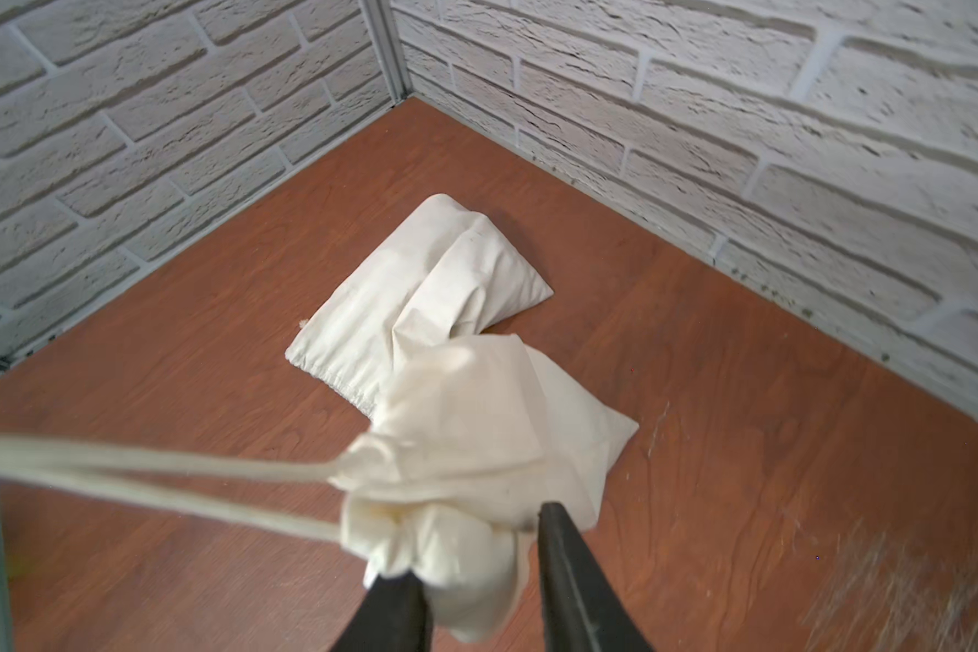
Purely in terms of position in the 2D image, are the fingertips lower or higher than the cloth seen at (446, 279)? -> The fingertips are lower in the 2D image.
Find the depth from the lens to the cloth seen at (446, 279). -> Roughly 357 millimeters.
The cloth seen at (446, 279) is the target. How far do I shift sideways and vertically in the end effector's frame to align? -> It's 47 millimeters left and 42 millimeters down.
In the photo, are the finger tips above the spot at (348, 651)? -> Yes.
